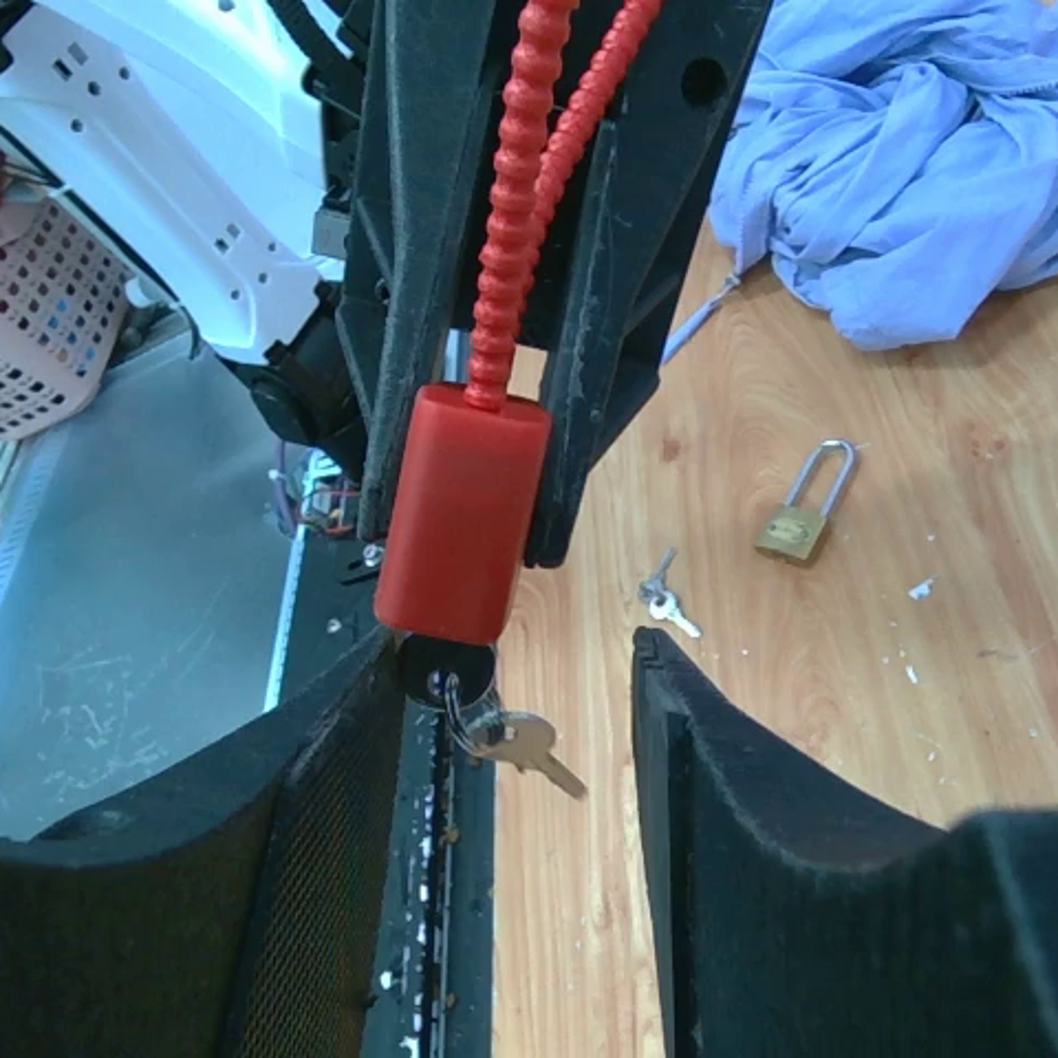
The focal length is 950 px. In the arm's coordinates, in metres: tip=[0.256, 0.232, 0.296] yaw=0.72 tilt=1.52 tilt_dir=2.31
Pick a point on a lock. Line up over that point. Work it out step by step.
Lock: pixel (463, 508)
Where the gripper would land: (524, 647)
Gap right in the picture ~ 0.009 m, ignoring height (the point only appears left of the landing spot because of the viewpoint)
Gap up in the picture ~ 0.001 m
Picture right, in the arm's axes = (cos(yaw), sin(yaw)) = (cos(0.72), sin(0.72)) = (0.752, 0.659)
Picture up, in the arm's axes = (-sin(yaw), cos(yaw)) = (-0.659, 0.752)
Move = gap right * picture right + gap up * picture up = 0.009 * (0.752, 0.659) + 0.001 * (-0.659, 0.752) = (0.006, 0.007) m
Goal = tip + move = (0.256, 0.232) + (0.006, 0.007) = (0.262, 0.239) m
Length of the move = sqrt(0.006**2 + 0.007**2) = 0.009 m
Lined up already (within 0.02 m)? 0.009 < 0.02, so yes
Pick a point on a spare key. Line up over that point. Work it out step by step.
Spare key: pixel (523, 746)
Where the gripper would land: (524, 647)
Gap right in the picture ~ -0.003 m
Gap up in the picture ~ -0.014 m
Picture right, in the arm's axes = (cos(yaw), sin(yaw)) = (cos(0.72), sin(0.72)) = (0.752, 0.659)
Picture up, in the arm's axes = (-sin(yaw), cos(yaw)) = (-0.659, 0.752)
Move = gap right * picture right + gap up * picture up = -0.003 * (0.752, 0.659) + (-0.014) * (-0.659, 0.752) = (0.007, -0.013) m
Goal = tip + move = (0.256, 0.232) + (0.007, -0.013) = (0.263, 0.219) m
Length of the move = sqrt(0.007**2 + (-0.013)**2) = 0.015 m
Lined up already (within 0.02 m)? 0.015 < 0.02, so yes
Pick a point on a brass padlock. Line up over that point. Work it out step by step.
Brass padlock: pixel (792, 512)
Where the gripper would land: (524, 647)
Gap right in the picture ~ 0.005 m
Gap up in the picture ~ 0.222 m
Picture right, in the arm's axes = (cos(yaw), sin(yaw)) = (cos(0.72), sin(0.72)) = (0.752, 0.659)
Picture up, in the arm's axes = (-sin(yaw), cos(yaw)) = (-0.659, 0.752)
Move = gap right * picture right + gap up * picture up = 0.005 * (0.752, 0.659) + 0.222 * (-0.659, 0.752) = (-0.143, 0.170) m
Goal = tip + move = (0.256, 0.232) + (-0.143, 0.170) = (0.113, 0.402) m
Length of the move = sqrt((-0.143)**2 + 0.170**2) = 0.222 m
Lined up already (within 0.02 m)? 0.222 >= 0.02, so no
